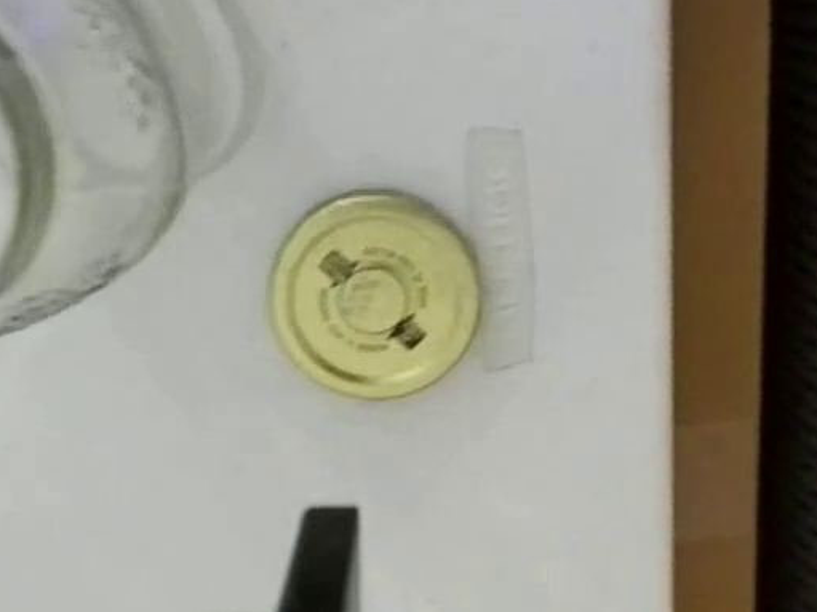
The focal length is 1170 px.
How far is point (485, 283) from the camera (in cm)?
37.0
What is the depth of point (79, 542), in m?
0.403
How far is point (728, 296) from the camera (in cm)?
41.5
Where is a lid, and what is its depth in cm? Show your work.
Pixel: (374, 298)
Edges: (310, 211), (439, 378)
Apparent size = sqrt((439 - 310)**2 + (378 - 211)**2) = 211 px
Physical size ~ 6.5 cm
Distance from the camera = focal length * physical size / apparent size = 1170 * 6.5 / 211 = 36.0 cm
